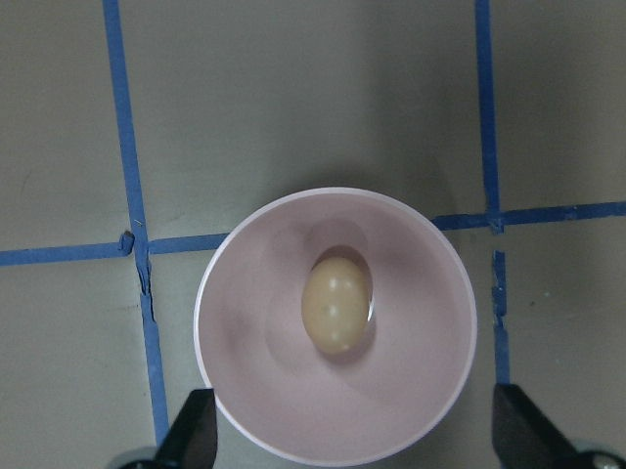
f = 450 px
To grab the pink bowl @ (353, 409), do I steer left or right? Right, that's it.
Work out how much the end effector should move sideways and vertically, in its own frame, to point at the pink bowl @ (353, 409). Move 1.0 centimetres to the right and 5.9 centimetres down.
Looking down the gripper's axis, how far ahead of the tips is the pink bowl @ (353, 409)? 10.7 centimetres.
